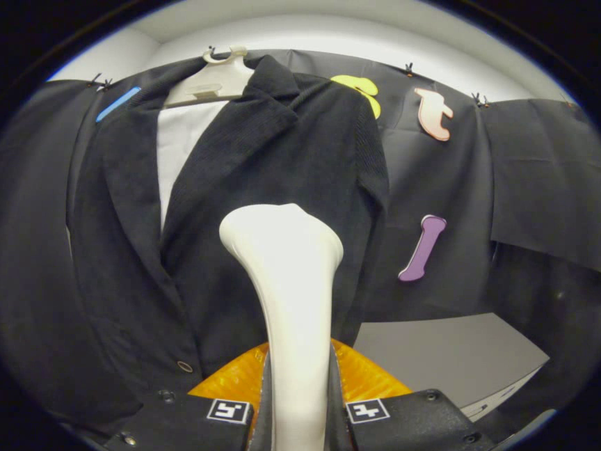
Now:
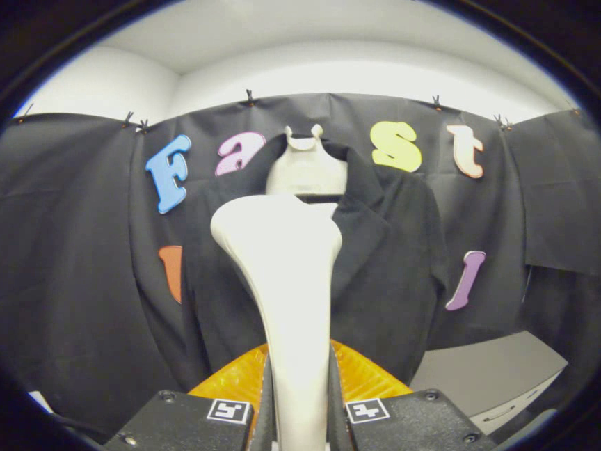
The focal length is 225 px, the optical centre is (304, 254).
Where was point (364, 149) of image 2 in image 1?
hidden
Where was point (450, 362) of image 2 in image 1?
[399, 338]
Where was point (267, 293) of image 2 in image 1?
moved
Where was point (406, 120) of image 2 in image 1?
[370, 77]
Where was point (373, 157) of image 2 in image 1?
hidden
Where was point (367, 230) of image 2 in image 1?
[261, 121]
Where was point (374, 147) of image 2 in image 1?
hidden
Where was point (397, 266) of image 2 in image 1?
[302, 168]
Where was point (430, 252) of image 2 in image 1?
[358, 160]
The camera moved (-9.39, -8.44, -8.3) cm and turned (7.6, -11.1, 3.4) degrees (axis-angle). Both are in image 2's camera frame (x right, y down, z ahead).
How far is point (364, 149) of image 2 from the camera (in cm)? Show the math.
Same point in image 1: hidden, so can't triangulate
Estimated depth ≈ 68.8 cm
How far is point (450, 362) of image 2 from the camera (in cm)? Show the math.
Same point in image 1: (399, 338)
Lens distortion: too large to triangulate
Estimated depth ≈ 40.9 cm
